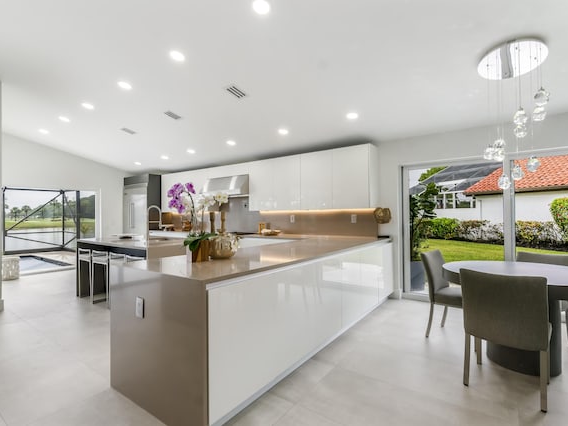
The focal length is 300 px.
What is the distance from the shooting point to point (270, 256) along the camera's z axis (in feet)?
8.04

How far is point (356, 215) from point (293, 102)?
198cm

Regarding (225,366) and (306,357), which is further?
(306,357)

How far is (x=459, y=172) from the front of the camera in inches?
159

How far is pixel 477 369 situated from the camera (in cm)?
239

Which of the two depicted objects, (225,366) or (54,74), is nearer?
(225,366)

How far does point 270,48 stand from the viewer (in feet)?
8.67

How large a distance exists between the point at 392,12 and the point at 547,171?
9.40ft

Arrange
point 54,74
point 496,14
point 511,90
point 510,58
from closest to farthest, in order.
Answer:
point 496,14
point 510,58
point 511,90
point 54,74

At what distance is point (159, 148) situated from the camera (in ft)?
18.9

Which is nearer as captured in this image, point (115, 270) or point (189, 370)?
point (189, 370)

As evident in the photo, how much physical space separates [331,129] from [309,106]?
649 millimetres

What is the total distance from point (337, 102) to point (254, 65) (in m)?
1.05

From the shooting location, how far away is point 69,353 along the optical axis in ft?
8.70

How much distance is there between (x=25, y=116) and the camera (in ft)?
16.8

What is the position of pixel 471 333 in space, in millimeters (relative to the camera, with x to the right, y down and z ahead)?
(1347, 865, 2135)

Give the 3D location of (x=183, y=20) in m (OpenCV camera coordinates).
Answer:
(-0.84, -1.60, 2.48)

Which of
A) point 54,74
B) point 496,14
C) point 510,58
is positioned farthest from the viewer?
point 54,74

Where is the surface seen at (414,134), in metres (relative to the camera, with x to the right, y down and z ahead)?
(1.80, -1.08, 4.10)

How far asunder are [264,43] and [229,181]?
131 inches

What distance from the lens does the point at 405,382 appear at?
7.20ft

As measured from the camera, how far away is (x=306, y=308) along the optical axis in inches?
92.9

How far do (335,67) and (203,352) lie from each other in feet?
8.51
